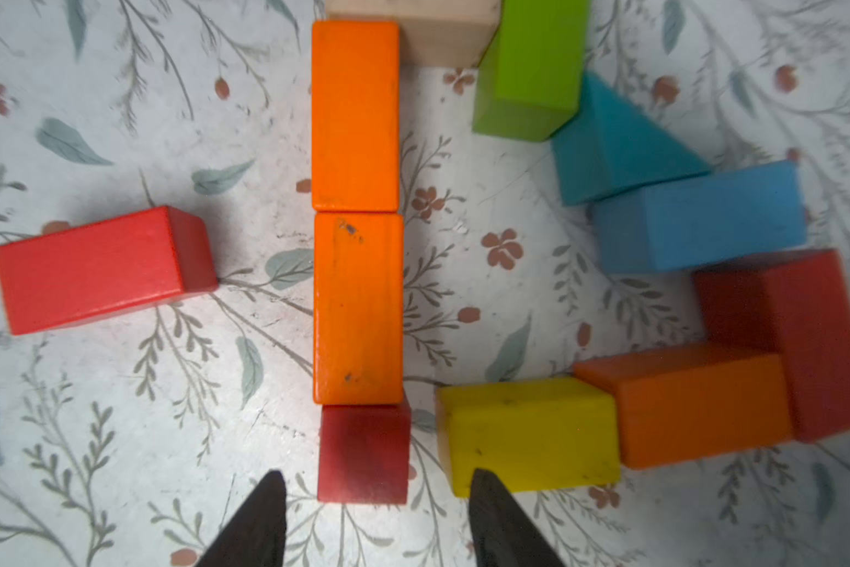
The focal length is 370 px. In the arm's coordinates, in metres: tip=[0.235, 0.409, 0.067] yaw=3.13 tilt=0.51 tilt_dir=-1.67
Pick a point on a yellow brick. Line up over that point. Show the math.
Yellow brick: at (530, 430)
Spot straight below the gripper: (383, 454)
Error right in the picture ≈ 0.050 m
Error up in the picture ≈ 0.007 m
Picture right, in the arm's axes = (cos(yaw), sin(yaw)) = (cos(3.13), sin(3.13)) = (-1.000, 0.012)
Picture up, in the arm's axes = (-sin(yaw), cos(yaw)) = (-0.012, -1.000)
Move = error right × picture right + error up × picture up = 0.050 × (-1.000, 0.012) + 0.007 × (-0.012, -1.000) = (-0.050, -0.006) m
New position = tip + move = (0.235, 0.409) + (-0.050, -0.006) = (0.185, 0.403) m
Length of the move = √((-0.050)² + (-0.006)²) = 0.050 m
Lined up before moving (within 0.02 m)? 0.050 ≥ 0.02, so no
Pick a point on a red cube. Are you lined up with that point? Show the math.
Red cube: at (365, 432)
Spot straight below the gripper: (383, 454)
Error right in the picture ≈ -0.005 m
Error up in the picture ≈ 0.007 m
Picture right, in the arm's axes = (cos(yaw), sin(yaw)) = (cos(3.13), sin(3.13)) = (-1.000, 0.012)
Picture up, in the arm's axes = (-sin(yaw), cos(yaw)) = (-0.012, -1.000)
Move = error right × picture right + error up × picture up = -0.005 × (-1.000, 0.012) + 0.007 × (-0.012, -1.000) = (0.005, -0.007) m
New position = tip + move = (0.235, 0.409) + (0.005, -0.007) = (0.240, 0.402) m
Length of the move = √(0.005² + (-0.007)²) = 0.009 m
Lined up (within 0.02 m)? 0.009 < 0.02, so yes
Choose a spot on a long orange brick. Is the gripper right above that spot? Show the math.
Long orange brick: at (358, 245)
Spot straight below the gripper: (383, 454)
Error right in the picture ≈ -0.008 m
Error up in the picture ≈ 0.064 m
Picture right, in the arm's axes = (cos(yaw), sin(yaw)) = (cos(3.13), sin(3.13)) = (-1.000, 0.012)
Picture up, in the arm's axes = (-sin(yaw), cos(yaw)) = (-0.012, -1.000)
Move = error right × picture right + error up × picture up = -0.008 × (-1.000, 0.012) + 0.064 × (-0.012, -1.000) = (0.007, -0.064) m
New position = tip + move = (0.235, 0.409) + (0.007, -0.064) = (0.242, 0.345) m
Length of the move = √(0.007² + (-0.064)²) = 0.064 m
Lined up (within 0.02 m)? 0.064 ≥ 0.02, so no
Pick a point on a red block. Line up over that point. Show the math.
Red block: at (80, 275)
Spot straight below the gripper: (383, 454)
Error right in the picture ≈ -0.098 m
Error up in the picture ≈ 0.054 m
Picture right, in the arm's axes = (cos(yaw), sin(yaw)) = (cos(3.13), sin(3.13)) = (-1.000, 0.012)
Picture up, in the arm's axes = (-sin(yaw), cos(yaw)) = (-0.012, -1.000)
Move = error right × picture right + error up × picture up = -0.098 × (-1.000, 0.012) + 0.054 × (-0.012, -1.000) = (0.097, -0.055) m
New position = tip + move = (0.235, 0.409) + (0.097, -0.055) = (0.332, 0.354) m
Length of the move = √(0.097² + (-0.055)²) = 0.112 m
Lined up before moving (within 0.02 m)? 0.112 ≥ 0.02, so no
